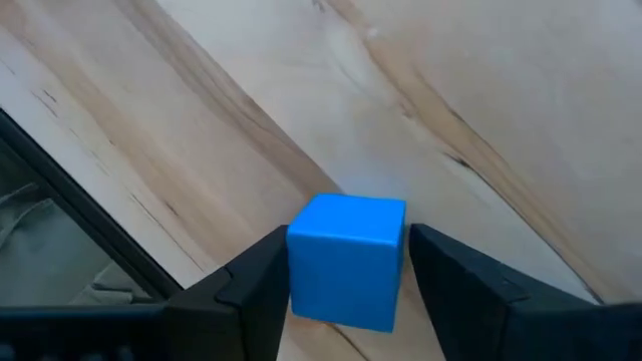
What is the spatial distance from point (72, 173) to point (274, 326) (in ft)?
0.435

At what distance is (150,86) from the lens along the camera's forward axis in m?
0.122

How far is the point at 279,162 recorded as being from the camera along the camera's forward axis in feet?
0.385

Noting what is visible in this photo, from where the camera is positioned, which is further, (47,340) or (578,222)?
(578,222)

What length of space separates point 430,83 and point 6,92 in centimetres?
18.2

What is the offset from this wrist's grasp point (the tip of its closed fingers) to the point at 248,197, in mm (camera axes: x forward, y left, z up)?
(17, 41, 12)

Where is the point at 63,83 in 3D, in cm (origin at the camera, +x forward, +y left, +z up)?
(13.4, 11.0, 4.1)

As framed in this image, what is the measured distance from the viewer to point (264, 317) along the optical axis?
0.072 metres

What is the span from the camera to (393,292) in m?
0.089

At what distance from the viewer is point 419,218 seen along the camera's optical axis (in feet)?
0.357

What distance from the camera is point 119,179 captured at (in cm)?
14.3

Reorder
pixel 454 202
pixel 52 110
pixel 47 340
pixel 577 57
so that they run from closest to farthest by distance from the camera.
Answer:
pixel 47 340 < pixel 577 57 < pixel 454 202 < pixel 52 110

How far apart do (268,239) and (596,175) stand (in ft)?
0.307

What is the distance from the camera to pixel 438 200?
105 millimetres

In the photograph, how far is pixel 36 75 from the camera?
13.7cm

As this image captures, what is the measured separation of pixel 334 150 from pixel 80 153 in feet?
0.390

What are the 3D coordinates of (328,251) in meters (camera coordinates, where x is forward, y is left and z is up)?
(0.089, 0.000, -0.019)

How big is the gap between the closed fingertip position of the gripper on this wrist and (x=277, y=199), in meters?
0.034

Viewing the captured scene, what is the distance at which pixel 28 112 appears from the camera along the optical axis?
14.6 centimetres

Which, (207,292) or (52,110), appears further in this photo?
(52,110)

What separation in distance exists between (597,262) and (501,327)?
60 millimetres

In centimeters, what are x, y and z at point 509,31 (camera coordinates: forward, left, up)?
(8.5, -4.8, 3.9)

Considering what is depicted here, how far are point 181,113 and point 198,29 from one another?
1.23 inches

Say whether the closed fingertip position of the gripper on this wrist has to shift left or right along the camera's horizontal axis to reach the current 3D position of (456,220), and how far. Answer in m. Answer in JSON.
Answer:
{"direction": "right", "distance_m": 0.031}

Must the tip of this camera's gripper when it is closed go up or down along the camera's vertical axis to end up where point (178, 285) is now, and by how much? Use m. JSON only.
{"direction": "down", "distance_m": 0.031}

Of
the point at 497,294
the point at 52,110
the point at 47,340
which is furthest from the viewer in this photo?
the point at 52,110

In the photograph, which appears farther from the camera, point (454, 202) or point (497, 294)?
point (454, 202)
